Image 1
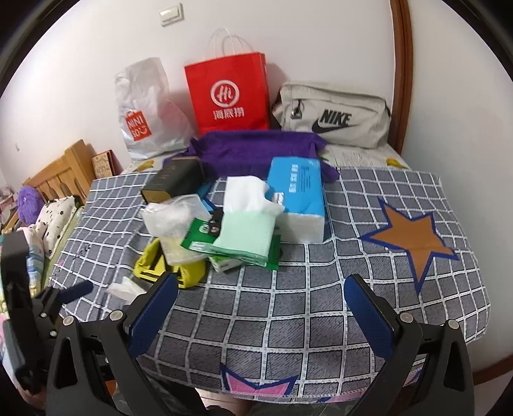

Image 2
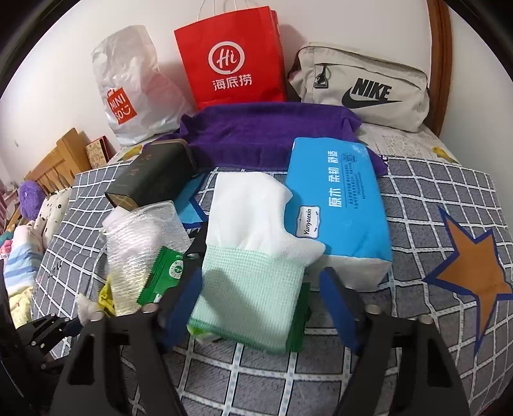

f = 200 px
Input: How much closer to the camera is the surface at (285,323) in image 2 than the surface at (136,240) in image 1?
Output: 0.200 m
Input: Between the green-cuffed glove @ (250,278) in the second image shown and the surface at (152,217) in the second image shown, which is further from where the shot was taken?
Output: The surface at (152,217) in the second image shown
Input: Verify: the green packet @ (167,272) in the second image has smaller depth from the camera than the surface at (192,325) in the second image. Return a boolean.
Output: False
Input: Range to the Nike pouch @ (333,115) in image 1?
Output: ~0.471 m
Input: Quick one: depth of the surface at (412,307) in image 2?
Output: ~0.118 m
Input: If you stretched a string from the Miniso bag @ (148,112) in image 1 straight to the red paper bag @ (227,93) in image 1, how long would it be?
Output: ~0.243 m
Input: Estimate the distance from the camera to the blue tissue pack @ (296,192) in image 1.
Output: ~0.270 m
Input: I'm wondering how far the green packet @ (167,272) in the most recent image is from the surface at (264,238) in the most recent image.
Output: ~0.086 m
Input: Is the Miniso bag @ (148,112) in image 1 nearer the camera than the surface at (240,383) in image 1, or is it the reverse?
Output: The surface at (240,383) in image 1
